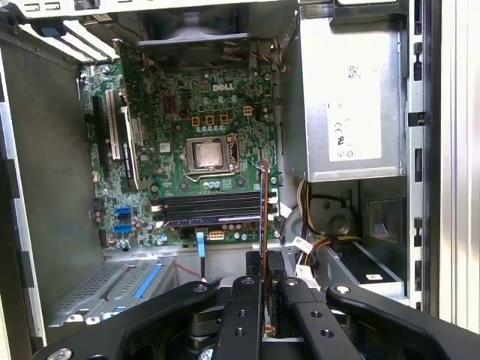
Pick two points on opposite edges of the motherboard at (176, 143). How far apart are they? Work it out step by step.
Real size ≈ 24.5 cm
Endpoints: (89, 150), (276, 137)
Size in the image = √((276 − 89)² + (150 − 137)²) = 187 px
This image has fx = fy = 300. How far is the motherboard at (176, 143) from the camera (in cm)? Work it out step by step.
Depth = focal length × real size / size in the image = 300 × 24.5 / 187 = 39.3 cm
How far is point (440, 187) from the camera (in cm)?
23.0
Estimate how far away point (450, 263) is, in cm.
23.5
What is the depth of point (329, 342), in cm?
7.5
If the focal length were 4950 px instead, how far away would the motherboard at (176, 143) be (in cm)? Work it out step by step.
Depth = focal length × real size / size in the image = 4950 × 24.5 / 187 = 648.5 cm
